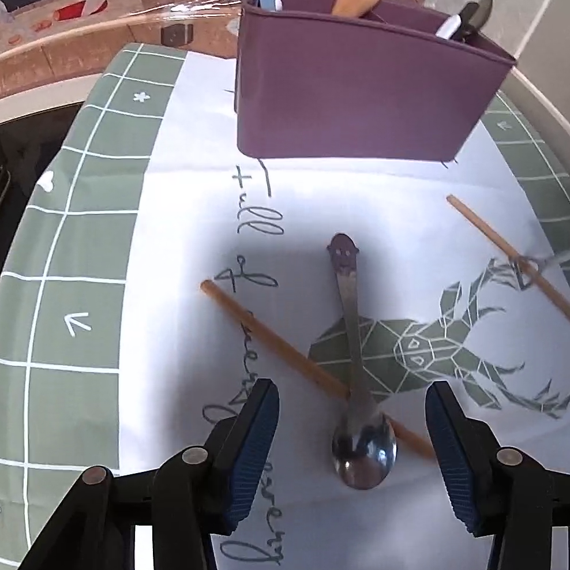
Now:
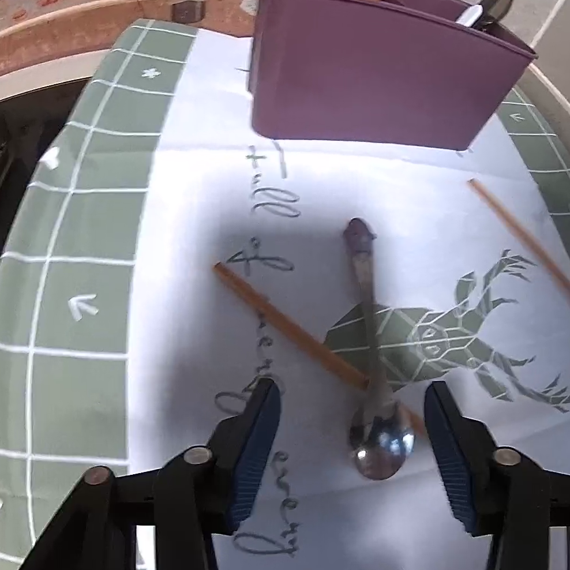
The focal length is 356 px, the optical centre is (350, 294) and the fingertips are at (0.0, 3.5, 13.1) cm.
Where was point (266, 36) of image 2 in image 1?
[245, 59]
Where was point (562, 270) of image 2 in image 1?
[551, 277]
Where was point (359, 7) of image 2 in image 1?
[338, 26]
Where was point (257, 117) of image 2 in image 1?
[243, 138]
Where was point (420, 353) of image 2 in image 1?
[404, 364]
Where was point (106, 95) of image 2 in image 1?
[98, 119]
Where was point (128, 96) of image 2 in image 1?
[120, 119]
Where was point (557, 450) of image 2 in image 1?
[552, 456]
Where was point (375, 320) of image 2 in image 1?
[358, 333]
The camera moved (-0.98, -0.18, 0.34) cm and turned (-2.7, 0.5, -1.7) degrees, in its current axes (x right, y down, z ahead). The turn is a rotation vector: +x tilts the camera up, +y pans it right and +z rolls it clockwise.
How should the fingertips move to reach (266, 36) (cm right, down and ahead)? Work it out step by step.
Match in image 1: (245, 59)
Lens distortion: too large to triangulate
Depth ≈ 15.0 cm
Right of the camera ≈ -4.5 cm
Down from the camera ≈ -13.8 cm
Offset = (right, down, depth) - fingertips = (-4.5, -13.8, 15.0) - (0.0, 3.5, 13.1) = (-4.5, -17.3, 1.9) cm
Would the fingertips close on that exact spot? no
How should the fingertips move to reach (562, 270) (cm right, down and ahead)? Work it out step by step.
Match in image 1: (551, 277)
Lens distortion: too large to triangulate
Depth ≈ 23.8 cm
Right of the camera ≈ 16.2 cm
Down from the camera ≈ -1.8 cm
Offset = (right, down, depth) - fingertips = (16.2, -1.8, 23.8) - (0.0, 3.5, 13.1) = (16.2, -5.3, 10.7) cm
Would the fingertips close on that exact spot? no
